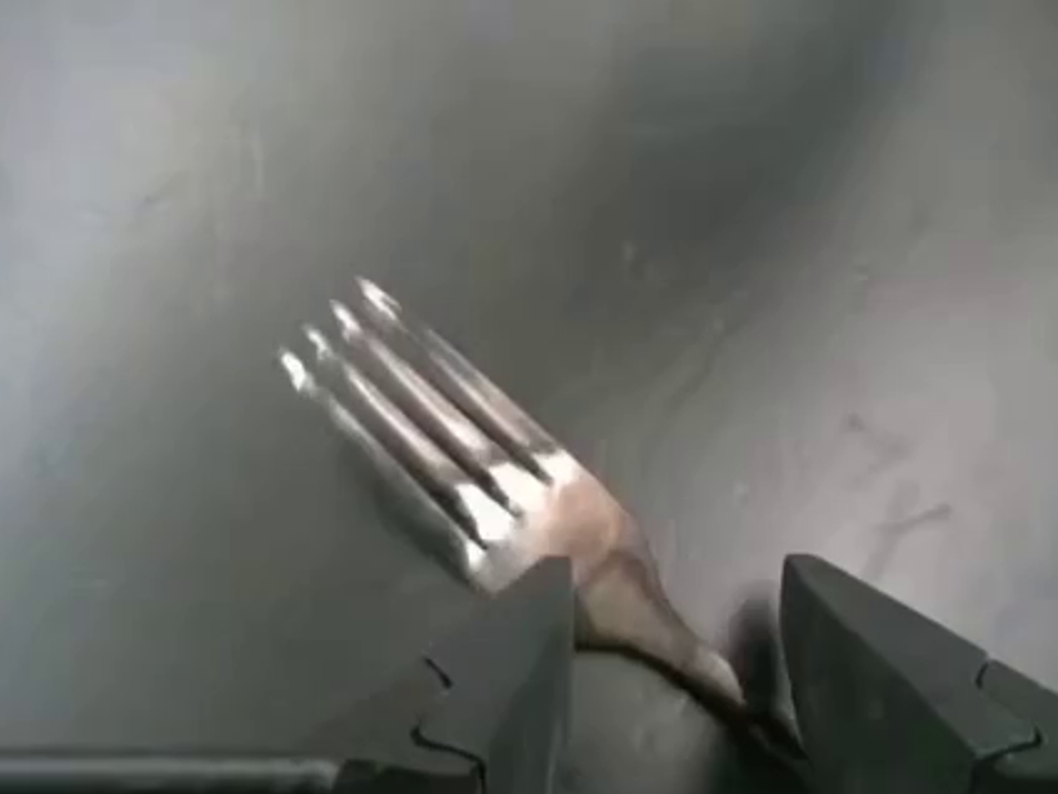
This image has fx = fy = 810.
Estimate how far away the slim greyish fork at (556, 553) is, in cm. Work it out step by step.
True size ≈ 9.4 cm
Edge pixels: (326, 324), (731, 728)
Apparent size = √((731 - 326)² + (728 - 324)²) = 572 px
Depth = focal length · true size / apparent size = 810 · 9.4 / 572 = 13.3 cm
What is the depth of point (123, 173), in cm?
15.2
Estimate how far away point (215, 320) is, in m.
0.140
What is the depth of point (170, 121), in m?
0.158
